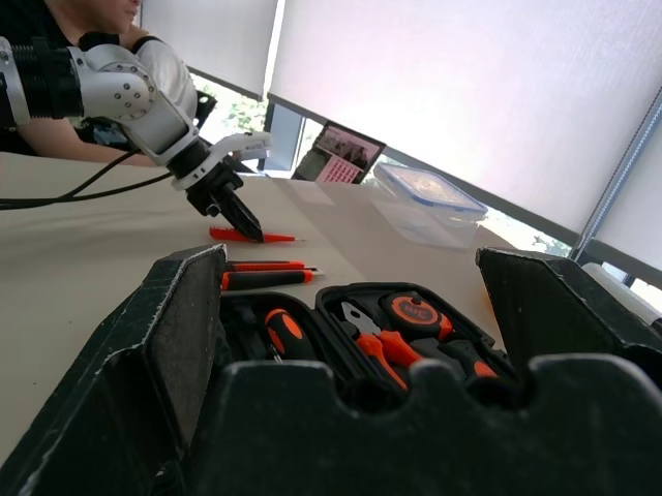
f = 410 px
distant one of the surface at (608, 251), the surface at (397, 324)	The surface at (608, 251).
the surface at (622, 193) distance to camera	739 mm.
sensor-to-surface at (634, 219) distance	723 mm.
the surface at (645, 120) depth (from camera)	702 mm.
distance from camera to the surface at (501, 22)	881 mm.
